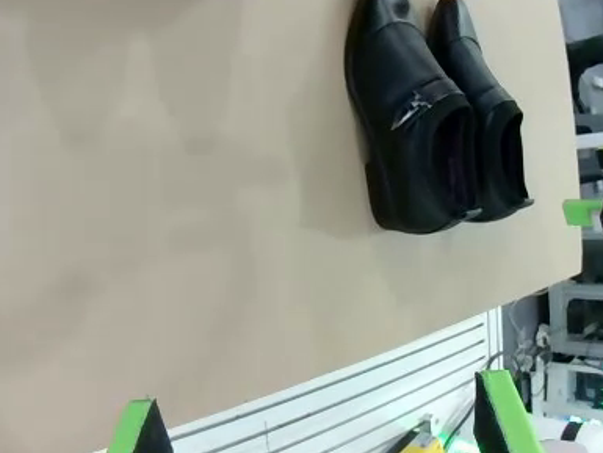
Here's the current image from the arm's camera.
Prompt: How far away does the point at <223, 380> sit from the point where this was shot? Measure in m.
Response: It's 0.46 meters away.

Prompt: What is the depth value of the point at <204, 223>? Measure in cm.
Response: It's roughly 45 centimeters from the lens.

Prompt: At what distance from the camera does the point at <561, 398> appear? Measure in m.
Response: 2.68 meters from the camera.

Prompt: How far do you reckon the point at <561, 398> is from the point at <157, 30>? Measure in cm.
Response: It's about 289 centimeters.

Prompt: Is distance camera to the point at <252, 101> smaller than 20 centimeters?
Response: no

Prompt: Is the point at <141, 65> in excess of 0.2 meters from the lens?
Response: yes

